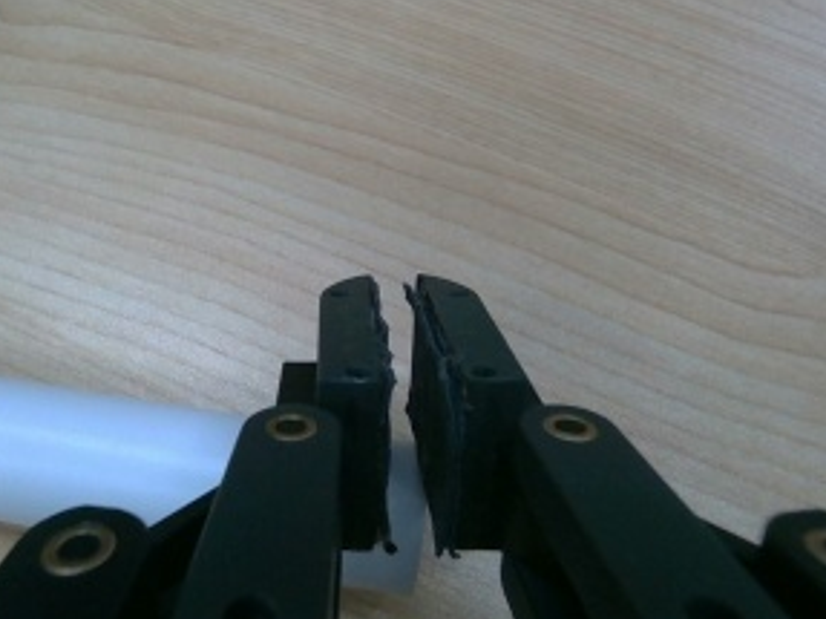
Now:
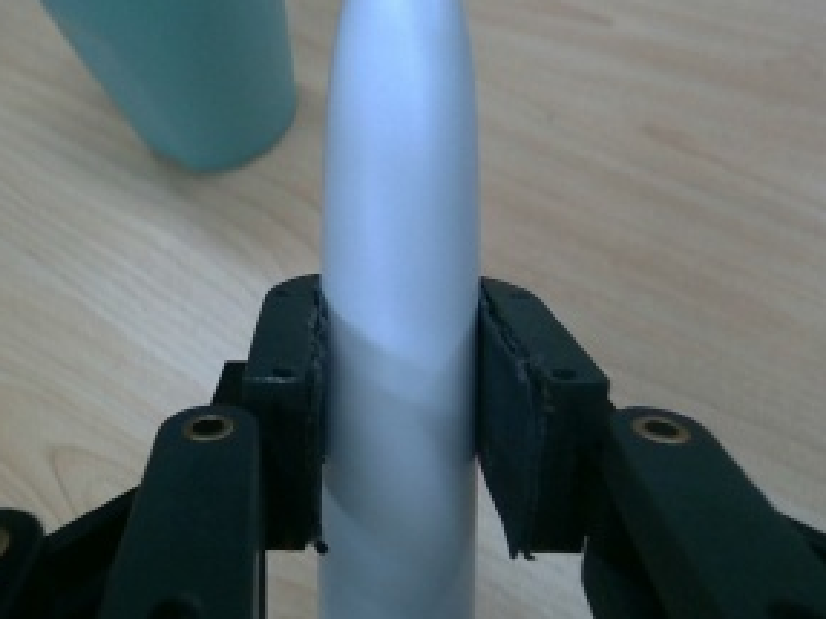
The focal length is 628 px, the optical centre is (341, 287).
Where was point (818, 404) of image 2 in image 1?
[541, 141]
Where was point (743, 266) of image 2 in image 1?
[472, 9]
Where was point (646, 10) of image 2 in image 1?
out of view
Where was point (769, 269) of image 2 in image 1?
[500, 10]
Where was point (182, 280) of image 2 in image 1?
out of view
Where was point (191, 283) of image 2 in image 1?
out of view
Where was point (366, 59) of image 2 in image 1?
out of view
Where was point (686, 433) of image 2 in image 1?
on the gripper
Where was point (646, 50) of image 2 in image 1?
out of view
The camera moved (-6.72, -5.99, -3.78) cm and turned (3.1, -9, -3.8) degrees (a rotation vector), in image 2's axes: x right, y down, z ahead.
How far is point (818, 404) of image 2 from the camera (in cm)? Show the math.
In image 1: (541, 141)
Lens distortion: small
Without the rotation = (541, 141) rotated by (-3.1, 9, 3.8) degrees = (662, 186)
Shift in y = 186 - 404 = -218 px
Pixels from centre = 186 - 287 = -101 px
Depth = (focal length * move down - pixels from centre * move ahead) / shift = (628 * (-5.99) - (-101) * (-3.78)) / (-218) = (-3761.72 - 381.78) / (-218) = -4143.5 / (-218) = 19.0 cm
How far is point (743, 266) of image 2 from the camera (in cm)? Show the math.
In image 1: (472, 9)
Lens distortion: small
Without the rotation = (472, 9) rotated by (-3.1, 9, 3.8) degrees = (593, 49)
Shift in y = 49 - 266 = -217 px
Pixels from centre = 49 - 287 = -238 px
Depth = (focal length * move down - pixels from centre * move ahead) / shift = (628 * (-5.99) - (-238) * (-3.78)) / (-217) = (-3761.72 - 899.64) / (-217) = -4661.36 / (-217) = 21.5 cm
